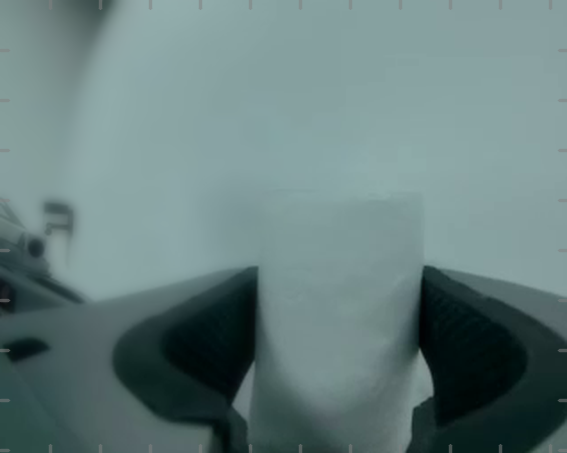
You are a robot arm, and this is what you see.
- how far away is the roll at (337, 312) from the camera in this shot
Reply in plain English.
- I'd estimate 8.1 centimeters.
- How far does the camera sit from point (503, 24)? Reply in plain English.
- Estimated at 8.9 centimeters.
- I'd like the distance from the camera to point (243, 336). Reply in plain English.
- Roughly 9.5 centimeters.
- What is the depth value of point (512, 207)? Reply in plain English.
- Around 10.4 centimeters.
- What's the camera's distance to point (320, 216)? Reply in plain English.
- Point (320, 216) sits about 7.7 centimeters away.
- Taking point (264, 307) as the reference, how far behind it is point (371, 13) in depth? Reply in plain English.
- About 5.2 centimeters further away.
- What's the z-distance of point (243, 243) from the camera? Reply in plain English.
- 23.7 centimeters.
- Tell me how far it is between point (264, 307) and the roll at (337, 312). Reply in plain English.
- Just about 2.5 centimeters.
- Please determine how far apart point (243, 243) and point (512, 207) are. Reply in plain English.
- About 19.6 centimeters apart.
